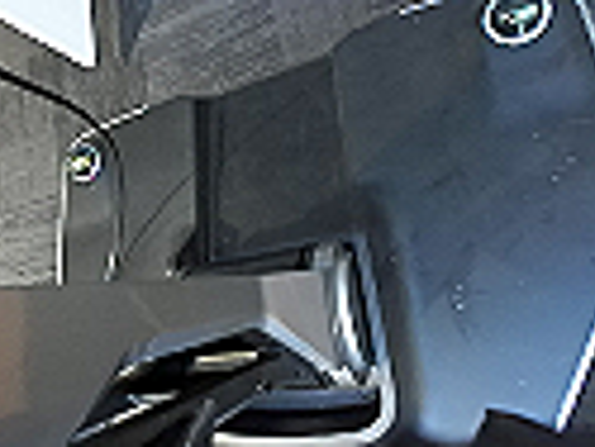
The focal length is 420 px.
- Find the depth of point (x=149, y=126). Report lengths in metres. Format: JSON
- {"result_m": 0.555}
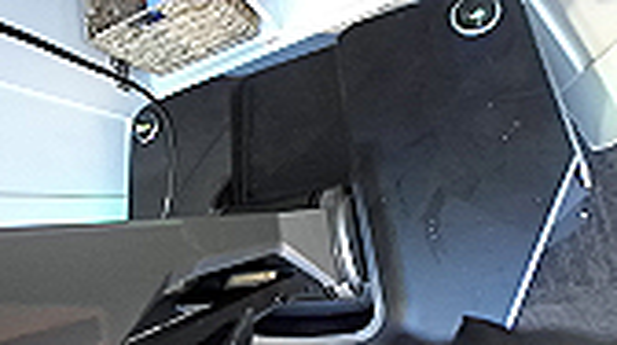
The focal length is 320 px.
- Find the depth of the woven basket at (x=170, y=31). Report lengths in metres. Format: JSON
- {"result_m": 0.666}
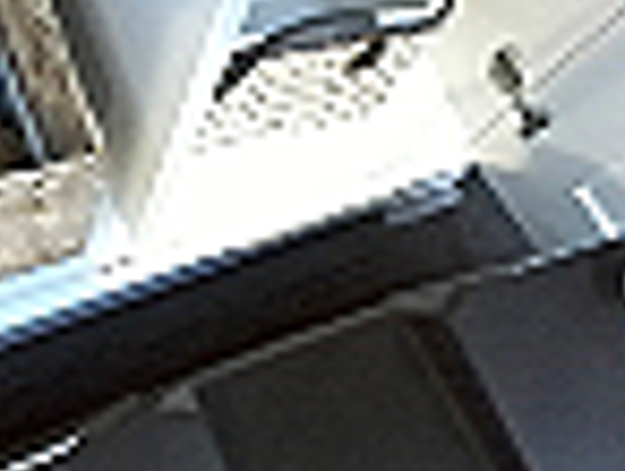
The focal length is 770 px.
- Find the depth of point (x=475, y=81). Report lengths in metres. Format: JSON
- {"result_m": 0.816}
